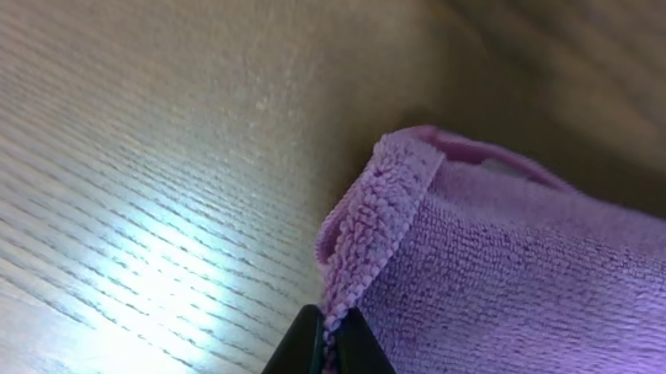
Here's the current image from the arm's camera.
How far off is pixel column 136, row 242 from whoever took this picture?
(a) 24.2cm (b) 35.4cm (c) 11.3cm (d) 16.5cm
d
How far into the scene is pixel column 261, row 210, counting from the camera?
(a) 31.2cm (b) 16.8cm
b
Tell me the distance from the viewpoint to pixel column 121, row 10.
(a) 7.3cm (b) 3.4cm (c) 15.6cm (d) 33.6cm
c
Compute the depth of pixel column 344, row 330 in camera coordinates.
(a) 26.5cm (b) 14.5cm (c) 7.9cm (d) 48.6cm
c
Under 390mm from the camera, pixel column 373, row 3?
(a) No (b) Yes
b
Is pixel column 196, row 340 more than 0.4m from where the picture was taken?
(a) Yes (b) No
b
